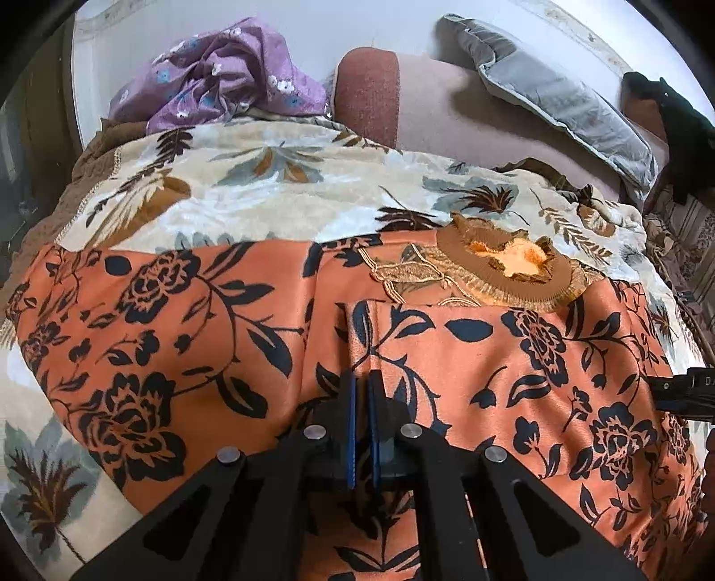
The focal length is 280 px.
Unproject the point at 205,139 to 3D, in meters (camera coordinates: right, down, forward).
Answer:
(-0.221, -0.246, 0.302)

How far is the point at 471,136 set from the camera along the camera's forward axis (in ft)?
1.222

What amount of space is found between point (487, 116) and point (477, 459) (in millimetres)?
512

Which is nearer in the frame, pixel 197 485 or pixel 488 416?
pixel 197 485

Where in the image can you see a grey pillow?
[558,102]

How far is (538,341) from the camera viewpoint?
16.0 centimetres

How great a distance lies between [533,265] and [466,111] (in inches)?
12.74

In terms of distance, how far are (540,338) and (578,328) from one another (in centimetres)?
5.2

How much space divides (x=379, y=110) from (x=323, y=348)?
0.409 meters

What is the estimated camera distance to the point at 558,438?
0.115m

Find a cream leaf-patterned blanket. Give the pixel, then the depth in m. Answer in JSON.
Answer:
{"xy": [268, 187], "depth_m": 0.256}

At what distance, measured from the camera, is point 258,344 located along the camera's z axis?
126mm

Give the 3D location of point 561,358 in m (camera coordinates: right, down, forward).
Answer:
(0.149, 0.037, 0.156)

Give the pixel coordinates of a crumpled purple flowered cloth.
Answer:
[222, 75]

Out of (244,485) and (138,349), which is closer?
(244,485)

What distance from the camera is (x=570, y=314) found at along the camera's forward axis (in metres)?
0.181

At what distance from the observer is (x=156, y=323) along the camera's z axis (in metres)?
0.130

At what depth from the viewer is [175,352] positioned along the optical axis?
4.73 inches

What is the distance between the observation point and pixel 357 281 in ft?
0.612
